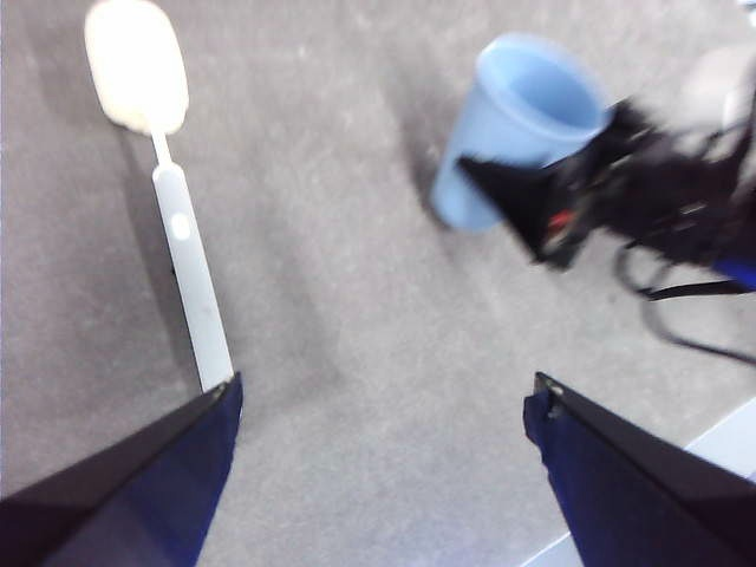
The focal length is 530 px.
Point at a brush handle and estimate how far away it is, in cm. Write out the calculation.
Pixel: (188, 261)
Edge pixels: (177, 279), (208, 271)
Size in the image = √((208 - 177)² + (279 - 271)²) = 32 px
True size ≈ 1.8 cm
Distance from the camera = focal length · true size / size in the image = 530 · 1.8 / 32 = 29.8 cm
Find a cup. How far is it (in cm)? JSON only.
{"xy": [520, 117], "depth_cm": 31.4}
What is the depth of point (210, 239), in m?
0.36
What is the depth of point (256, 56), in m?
0.43
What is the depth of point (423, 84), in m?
0.49
